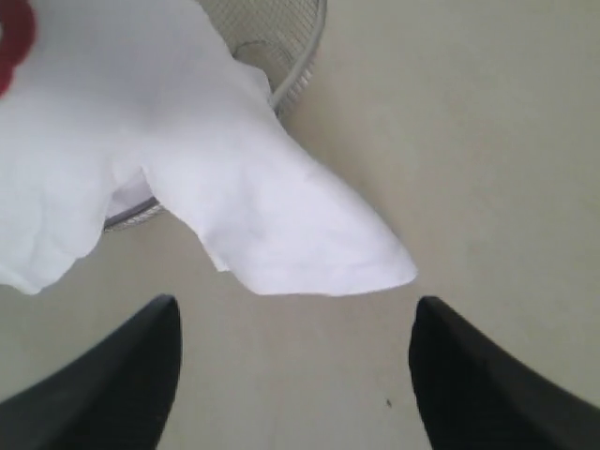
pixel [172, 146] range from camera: 8.8 inches
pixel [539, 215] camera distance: 10.8 inches
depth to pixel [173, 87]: 8.9 inches
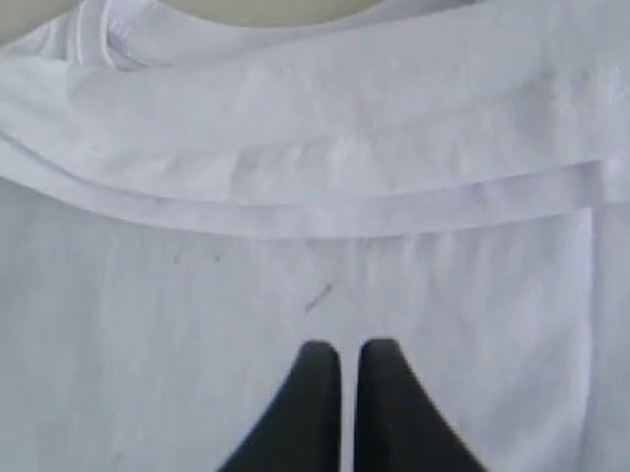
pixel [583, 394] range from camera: 7.0 inches
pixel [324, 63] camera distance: 9.6 inches
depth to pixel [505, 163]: 7.7 inches
